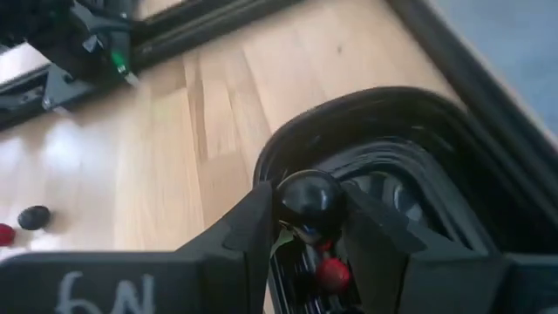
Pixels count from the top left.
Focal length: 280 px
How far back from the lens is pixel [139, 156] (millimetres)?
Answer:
293 millimetres
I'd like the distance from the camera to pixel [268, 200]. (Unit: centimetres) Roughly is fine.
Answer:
9 centimetres
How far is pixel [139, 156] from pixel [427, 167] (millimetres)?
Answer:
265 millimetres
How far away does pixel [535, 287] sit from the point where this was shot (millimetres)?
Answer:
36 millimetres
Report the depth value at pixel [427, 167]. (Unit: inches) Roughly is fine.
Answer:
7 inches
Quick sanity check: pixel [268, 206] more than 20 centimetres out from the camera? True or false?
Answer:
False
